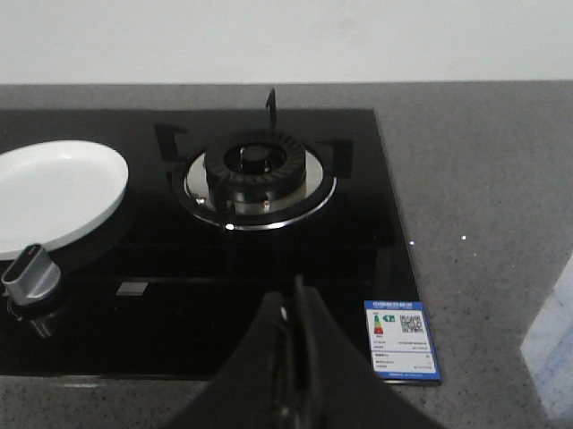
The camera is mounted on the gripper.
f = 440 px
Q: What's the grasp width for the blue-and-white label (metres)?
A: 0.047 metres.
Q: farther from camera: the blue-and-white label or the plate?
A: The plate.
